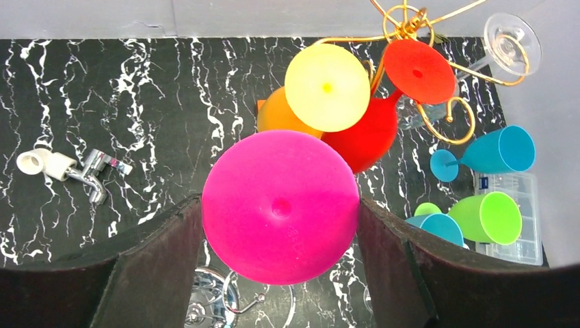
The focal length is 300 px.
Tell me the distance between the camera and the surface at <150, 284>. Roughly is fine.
0.09 meters.

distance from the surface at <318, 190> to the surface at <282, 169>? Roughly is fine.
0.02 meters.

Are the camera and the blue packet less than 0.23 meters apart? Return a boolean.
I don't see the blue packet anywhere in the frame.

